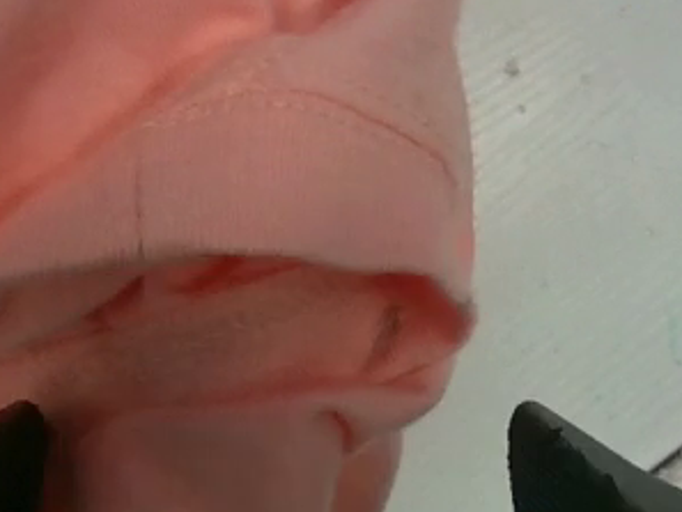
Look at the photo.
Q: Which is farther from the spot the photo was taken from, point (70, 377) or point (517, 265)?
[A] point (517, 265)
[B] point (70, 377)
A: [A]
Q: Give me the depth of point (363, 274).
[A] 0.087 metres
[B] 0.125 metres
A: [B]
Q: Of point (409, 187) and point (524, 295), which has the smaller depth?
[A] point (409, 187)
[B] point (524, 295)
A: [A]
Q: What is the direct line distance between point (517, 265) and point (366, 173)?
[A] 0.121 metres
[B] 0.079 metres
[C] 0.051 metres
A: [A]
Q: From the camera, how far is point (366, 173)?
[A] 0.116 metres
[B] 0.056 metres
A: [A]
